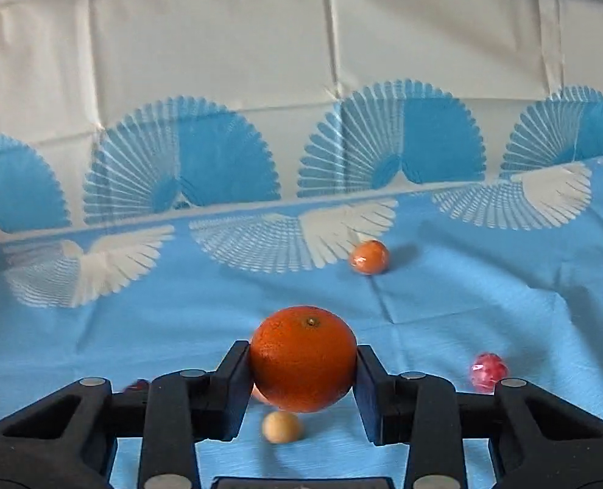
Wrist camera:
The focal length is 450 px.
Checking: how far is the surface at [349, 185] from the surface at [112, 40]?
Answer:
approx 14.9 inches
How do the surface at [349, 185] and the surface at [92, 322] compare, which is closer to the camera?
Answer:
It's the surface at [92, 322].
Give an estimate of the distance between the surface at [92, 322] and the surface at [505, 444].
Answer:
Somewhere around 19.0 inches.
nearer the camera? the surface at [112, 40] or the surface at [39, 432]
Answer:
The surface at [39, 432] is in front.
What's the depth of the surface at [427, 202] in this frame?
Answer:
Depth: 22.8 inches.
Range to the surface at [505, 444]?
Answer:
2.9 inches from the camera.
